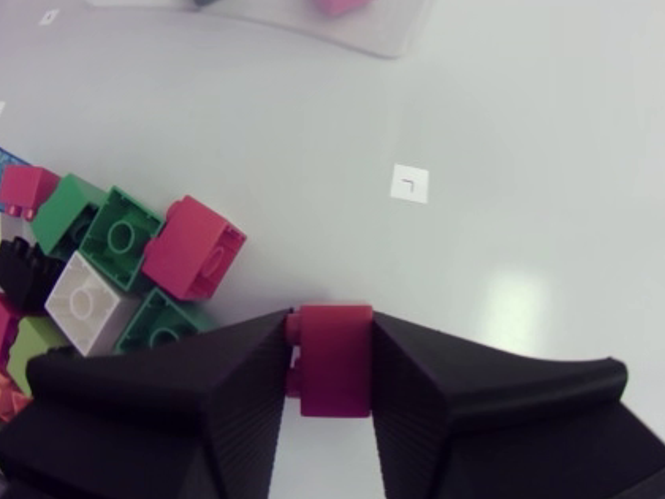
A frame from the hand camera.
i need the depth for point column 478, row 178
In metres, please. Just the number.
0.151

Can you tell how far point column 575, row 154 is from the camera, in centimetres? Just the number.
15.5

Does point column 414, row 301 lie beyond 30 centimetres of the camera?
no

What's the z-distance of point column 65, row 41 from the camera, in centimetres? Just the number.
16.4

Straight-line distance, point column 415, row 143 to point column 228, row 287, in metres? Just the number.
0.102

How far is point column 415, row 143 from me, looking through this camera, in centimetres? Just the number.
15.3

